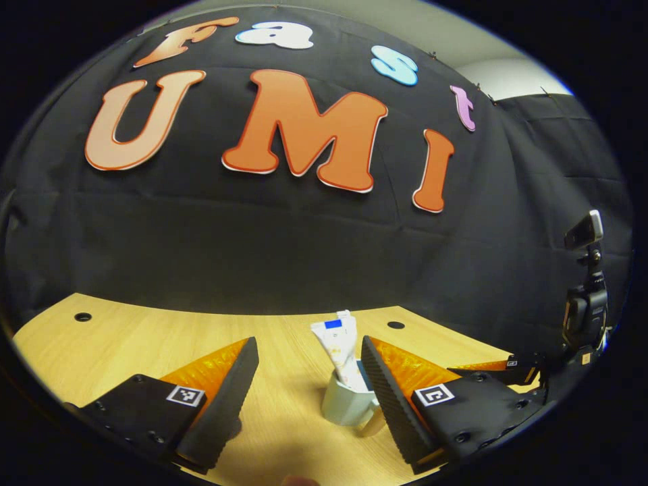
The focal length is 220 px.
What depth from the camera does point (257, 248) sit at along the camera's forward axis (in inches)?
19.77

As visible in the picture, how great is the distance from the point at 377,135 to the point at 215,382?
0.668m

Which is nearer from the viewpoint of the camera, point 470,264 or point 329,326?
point 329,326

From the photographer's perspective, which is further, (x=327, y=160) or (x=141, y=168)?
(x=327, y=160)

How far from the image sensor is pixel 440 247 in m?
0.778

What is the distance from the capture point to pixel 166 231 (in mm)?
398

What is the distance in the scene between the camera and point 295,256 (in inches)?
21.61

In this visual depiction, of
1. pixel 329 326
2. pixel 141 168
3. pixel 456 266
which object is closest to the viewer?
pixel 329 326

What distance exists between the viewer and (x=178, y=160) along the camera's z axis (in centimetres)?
36.3

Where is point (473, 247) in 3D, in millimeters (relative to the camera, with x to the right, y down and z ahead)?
(649, 18, 774)

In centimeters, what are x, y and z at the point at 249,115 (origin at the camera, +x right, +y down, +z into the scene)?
(-16.5, -33.7, 39.5)

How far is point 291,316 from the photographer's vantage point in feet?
1.986

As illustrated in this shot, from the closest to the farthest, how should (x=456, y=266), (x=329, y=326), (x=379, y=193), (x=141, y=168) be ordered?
(x=329, y=326), (x=141, y=168), (x=379, y=193), (x=456, y=266)

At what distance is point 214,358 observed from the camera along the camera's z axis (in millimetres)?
96

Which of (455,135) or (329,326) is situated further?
(455,135)

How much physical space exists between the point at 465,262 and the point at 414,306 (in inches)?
12.07

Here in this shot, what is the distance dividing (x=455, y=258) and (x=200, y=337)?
917 mm

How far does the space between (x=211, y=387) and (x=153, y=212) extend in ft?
1.561

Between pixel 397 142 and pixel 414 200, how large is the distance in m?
0.214

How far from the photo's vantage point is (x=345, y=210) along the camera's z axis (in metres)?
0.572

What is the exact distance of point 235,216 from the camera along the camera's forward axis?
0.459m

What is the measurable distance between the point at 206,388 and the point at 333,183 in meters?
0.527

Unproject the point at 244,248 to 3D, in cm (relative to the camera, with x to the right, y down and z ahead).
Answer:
(-19.0, 1.5, 48.9)
